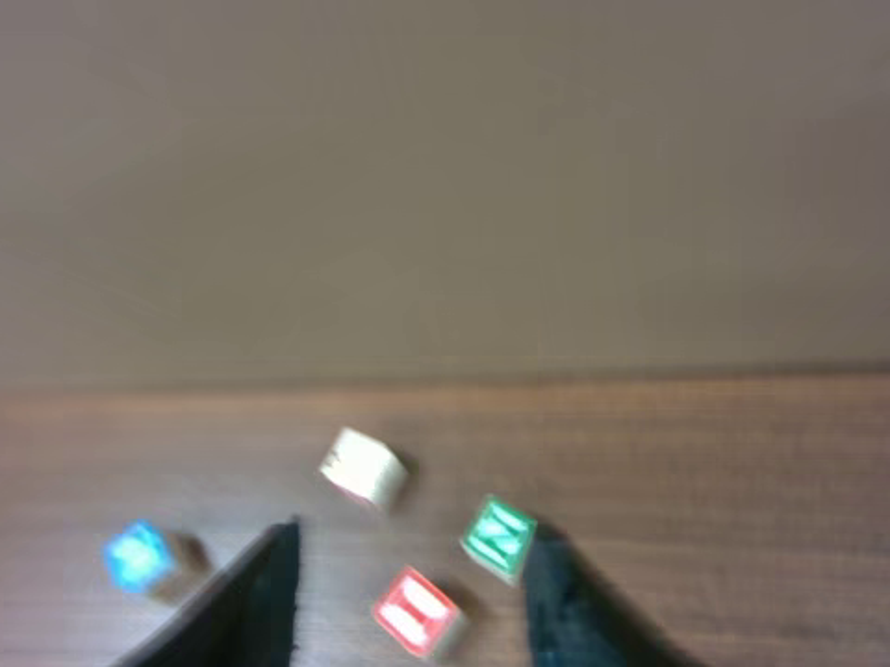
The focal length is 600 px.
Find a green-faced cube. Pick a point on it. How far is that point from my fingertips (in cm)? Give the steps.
Where the fingertips would meet: at (412, 552), depth ~ 9.5 cm
Green-faced cube: at (499, 536), depth ~ 31.2 cm
Forward = object depth - fingertip depth = 31.2 - 9.5 = 21.7 cm
Right of the fingertips ~ 4.5 cm
Down from the fingertips ~ 7.2 cm
Straight-line distance = sqrt(forward**2 + right**2 + down**2) = sqrt(21.7**2 + 4.5**2 + 7.2**2) = 23.3 cm
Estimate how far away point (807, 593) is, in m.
0.29
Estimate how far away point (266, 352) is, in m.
0.39
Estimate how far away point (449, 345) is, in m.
0.37
